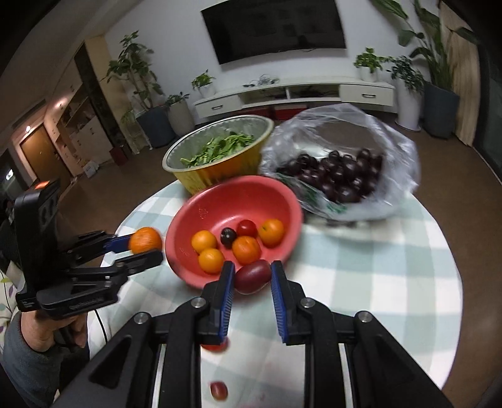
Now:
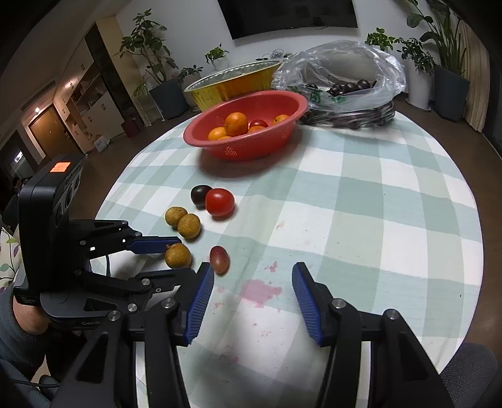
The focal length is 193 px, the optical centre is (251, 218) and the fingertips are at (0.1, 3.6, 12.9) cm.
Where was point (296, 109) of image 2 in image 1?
[288, 217]
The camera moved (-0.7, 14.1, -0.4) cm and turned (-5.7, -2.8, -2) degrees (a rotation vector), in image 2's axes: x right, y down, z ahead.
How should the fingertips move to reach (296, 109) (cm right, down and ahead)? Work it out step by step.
Match in image 1: (288, 217)
Lens distortion: too large to triangulate
Depth by eye ~ 25.4 cm
Right of the camera ~ 6.8 cm
Down from the camera ~ -16.6 cm
Offset = (right, down, depth) - fingertips = (6.8, -16.6, 25.4) - (0.1, 3.6, 12.9) = (6.7, -20.2, 12.5) cm
If I closed now, would that point be between the fingertips? no
